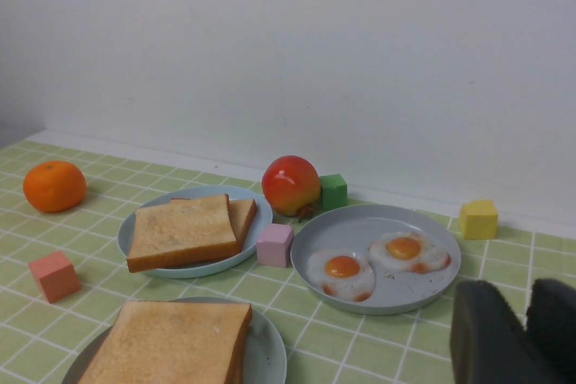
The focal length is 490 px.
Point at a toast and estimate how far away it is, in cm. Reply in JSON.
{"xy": [173, 342], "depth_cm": 40.3}
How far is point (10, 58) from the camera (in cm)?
88.5
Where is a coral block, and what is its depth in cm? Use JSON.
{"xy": [52, 269], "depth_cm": 51.2}
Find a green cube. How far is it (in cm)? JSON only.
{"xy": [334, 186], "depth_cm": 63.6}
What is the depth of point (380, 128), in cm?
64.4
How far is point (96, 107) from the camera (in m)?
0.85
